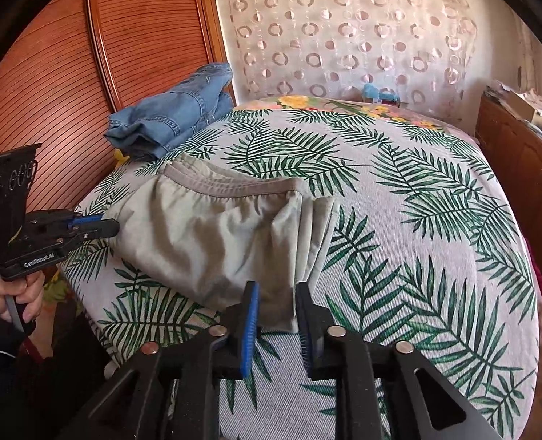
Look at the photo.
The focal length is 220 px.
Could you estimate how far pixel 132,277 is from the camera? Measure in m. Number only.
0.185

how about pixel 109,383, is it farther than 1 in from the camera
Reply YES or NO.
YES

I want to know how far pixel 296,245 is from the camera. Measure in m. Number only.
0.159

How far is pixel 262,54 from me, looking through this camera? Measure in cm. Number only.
174.4

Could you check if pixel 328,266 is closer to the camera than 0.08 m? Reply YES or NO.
NO

